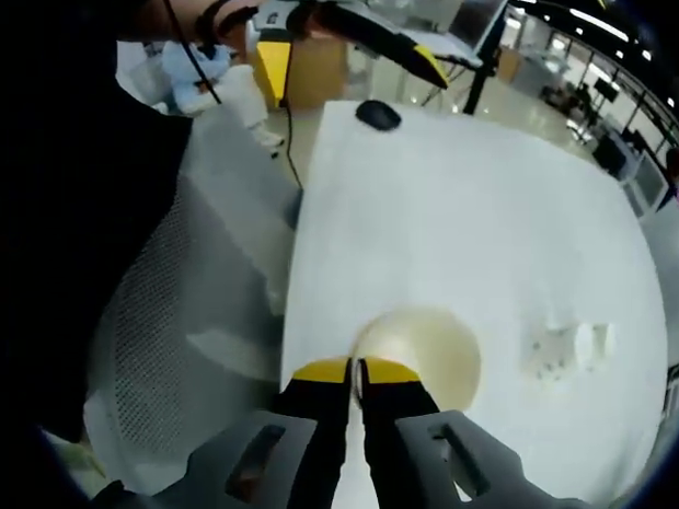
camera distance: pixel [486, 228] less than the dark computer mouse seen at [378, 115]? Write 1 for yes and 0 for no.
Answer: 1
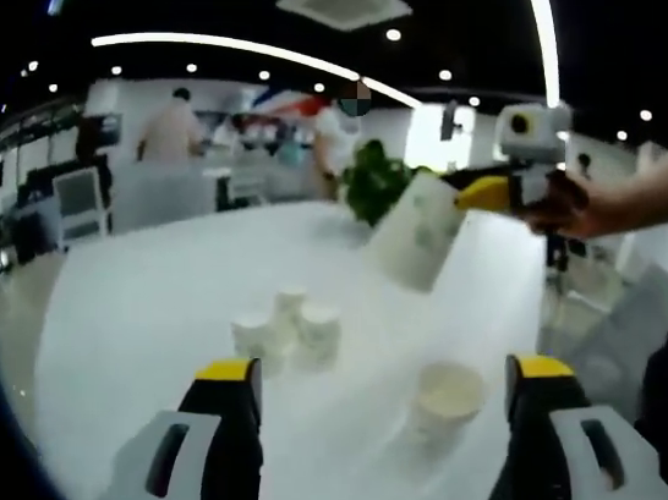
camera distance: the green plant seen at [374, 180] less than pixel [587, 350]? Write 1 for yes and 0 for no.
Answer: 0
